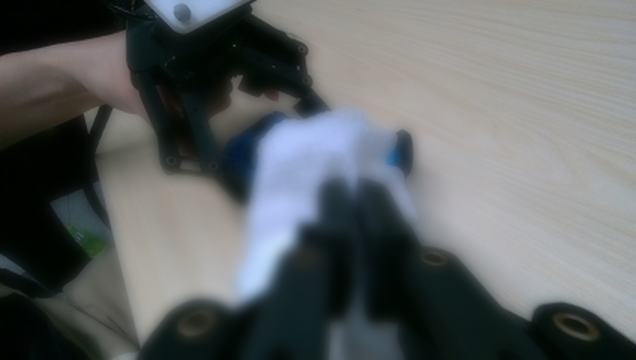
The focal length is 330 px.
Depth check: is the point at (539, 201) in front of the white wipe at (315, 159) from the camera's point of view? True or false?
False

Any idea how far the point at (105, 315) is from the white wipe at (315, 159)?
32 centimetres

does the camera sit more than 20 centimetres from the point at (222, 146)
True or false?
True

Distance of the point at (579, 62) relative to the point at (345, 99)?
17 centimetres

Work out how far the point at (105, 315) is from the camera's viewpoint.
30 centimetres

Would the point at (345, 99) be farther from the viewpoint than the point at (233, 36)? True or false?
True

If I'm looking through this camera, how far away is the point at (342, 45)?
35 centimetres

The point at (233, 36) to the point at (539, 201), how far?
19 centimetres

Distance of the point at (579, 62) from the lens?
23 centimetres

